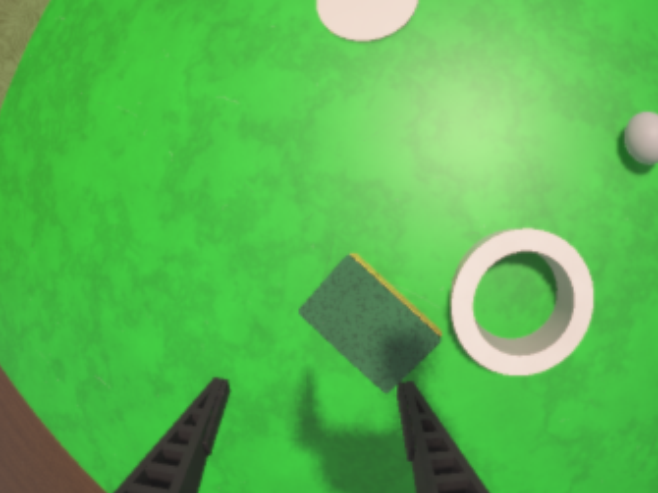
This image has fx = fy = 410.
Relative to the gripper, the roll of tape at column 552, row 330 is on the right.
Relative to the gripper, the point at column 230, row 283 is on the left.
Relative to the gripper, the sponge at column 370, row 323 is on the right.
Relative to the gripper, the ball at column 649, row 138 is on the right.
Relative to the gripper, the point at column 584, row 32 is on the right.
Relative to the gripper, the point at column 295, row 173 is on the left.
